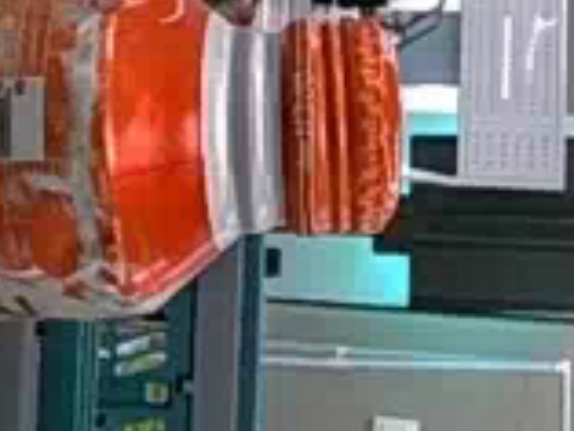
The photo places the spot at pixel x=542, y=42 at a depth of 1.48m.
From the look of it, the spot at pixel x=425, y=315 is 2.26m from the camera.
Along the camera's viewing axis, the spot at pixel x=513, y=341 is 2.20m out.
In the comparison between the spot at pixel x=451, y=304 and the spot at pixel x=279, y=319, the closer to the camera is the spot at pixel x=451, y=304.
